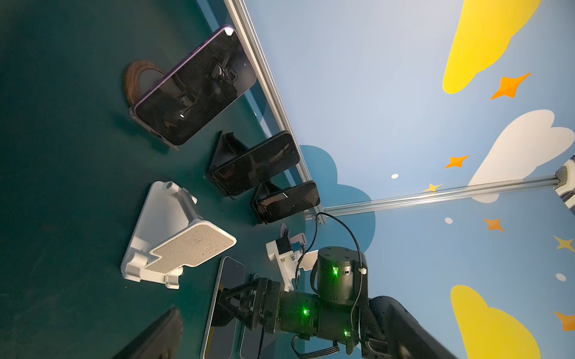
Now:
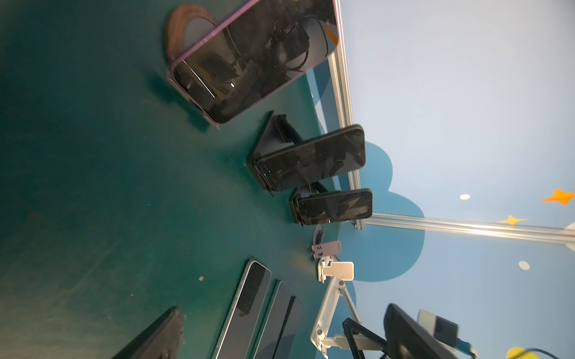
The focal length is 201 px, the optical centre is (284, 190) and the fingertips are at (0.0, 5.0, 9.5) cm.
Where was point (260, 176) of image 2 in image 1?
[219, 184]
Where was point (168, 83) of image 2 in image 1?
[132, 119]
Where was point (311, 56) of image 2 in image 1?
[240, 86]
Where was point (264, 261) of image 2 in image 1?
[236, 256]
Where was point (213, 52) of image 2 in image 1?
[165, 92]
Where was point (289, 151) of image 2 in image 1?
[236, 160]
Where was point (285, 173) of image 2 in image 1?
[236, 178]
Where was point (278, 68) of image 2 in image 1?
[216, 99]
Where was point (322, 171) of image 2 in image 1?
[268, 171]
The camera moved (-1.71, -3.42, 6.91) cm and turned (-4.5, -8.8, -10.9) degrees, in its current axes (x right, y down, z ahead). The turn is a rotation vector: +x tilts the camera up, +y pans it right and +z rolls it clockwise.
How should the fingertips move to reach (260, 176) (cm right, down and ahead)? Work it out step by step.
In image 1: (219, 184)
Lens distortion: small
With the camera's turn undone = (219, 184) rotated by (4.5, 8.8, 10.9) degrees = (255, 160)
Parallax in y = 160 - 176 = -16 px
Pixels from centre = 160 - 190 = -30 px
Depth = (focal length × move down - pixels from centre × move ahead) / parallax = (201 × (-3.42) - (-30) × 6.91) / (-16) = (-687.42 - (-207.3)) / (-16) = -480.12 / (-16) = 30.0 cm
Right of the camera = (x - centre x) × depth / focal length = (260 - 284) × 30.0 / 201 = -3.6 cm
Down from the camera = (y - centre y) × depth / focal length = (176 - 190) × 30.0 / 201 = -2.1 cm
From the fingertips = (right, down, depth) - fingertips = (-3.6, -2.1, 30.0) - (0.0, 5.0, 9.5) = (-3.6, -7.1, 20.5) cm
Between the fingers? no
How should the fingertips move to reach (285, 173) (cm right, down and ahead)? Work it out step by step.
In image 1: (236, 178)
Lens distortion: small
With the camera's turn undone = (236, 178) rotated by (4.5, 8.8, 10.9) degrees = (272, 157)
Parallax in y = 157 - 173 = -16 px
Pixels from centre = 157 - 190 = -33 px
Depth = (focal length × move down - pixels from centre × move ahead) / parallax = (201 × (-3.42) - (-33) × 6.91) / (-16) = (-687.42 - (-228.03)) / (-16) = -459.39 / (-16) = 28.7 cm
Right of the camera = (x - centre x) × depth / focal length = (285 - 284) × 28.7 / 201 = 0.1 cm
Down from the camera = (y - centre y) × depth / focal length = (173 - 190) × 28.7 / 201 = -2.4 cm
From the fingertips = (right, down, depth) - fingertips = (0.1, -2.4, 28.7) - (0.0, 5.0, 9.5) = (0.1, -7.4, 19.2) cm
Between the fingers? no
